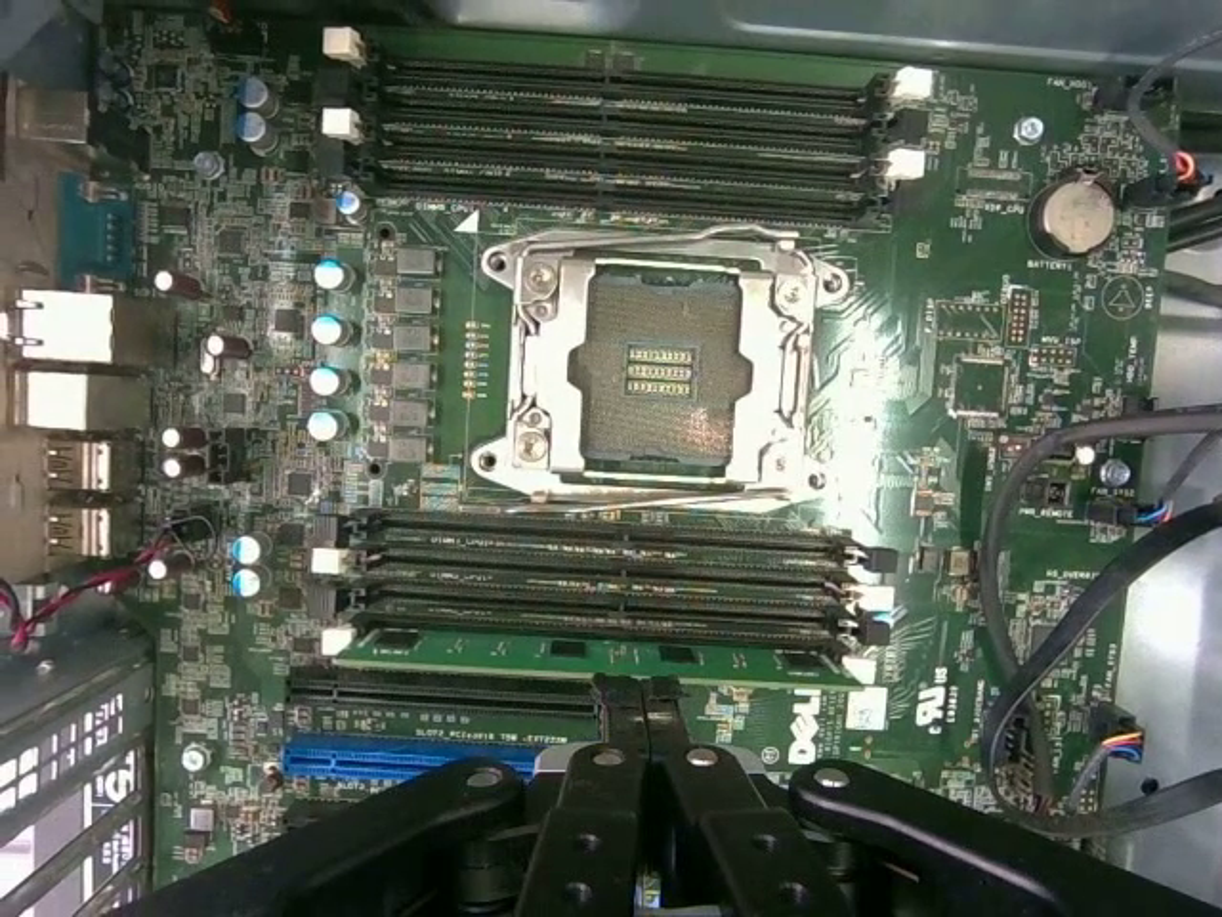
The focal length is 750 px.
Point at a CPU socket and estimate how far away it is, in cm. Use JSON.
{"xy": [659, 362], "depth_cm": 21.3}
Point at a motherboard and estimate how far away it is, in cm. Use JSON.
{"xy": [587, 358], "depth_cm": 21.3}
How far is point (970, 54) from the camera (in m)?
0.21
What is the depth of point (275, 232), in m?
0.21
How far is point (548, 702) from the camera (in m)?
0.22
